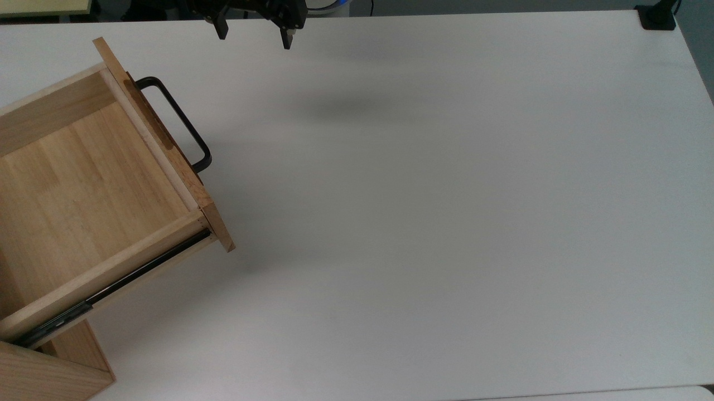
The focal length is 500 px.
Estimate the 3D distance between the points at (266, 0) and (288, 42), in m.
0.073
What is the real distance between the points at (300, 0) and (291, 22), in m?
0.031
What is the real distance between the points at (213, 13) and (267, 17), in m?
0.076
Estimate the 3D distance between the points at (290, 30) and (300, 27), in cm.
2.5
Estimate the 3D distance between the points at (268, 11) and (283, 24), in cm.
2.7
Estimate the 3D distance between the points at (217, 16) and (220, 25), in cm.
1.3
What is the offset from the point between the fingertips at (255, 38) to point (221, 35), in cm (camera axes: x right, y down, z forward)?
-4.5, -0.2, -0.7
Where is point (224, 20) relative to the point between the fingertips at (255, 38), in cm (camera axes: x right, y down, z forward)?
-4.1, -2.1, -0.6
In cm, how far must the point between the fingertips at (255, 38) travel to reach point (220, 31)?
4.7
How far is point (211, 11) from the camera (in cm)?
62.8
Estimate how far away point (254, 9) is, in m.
0.611
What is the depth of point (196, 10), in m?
0.632
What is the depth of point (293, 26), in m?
0.630
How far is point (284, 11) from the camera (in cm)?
63.1
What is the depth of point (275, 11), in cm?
61.1
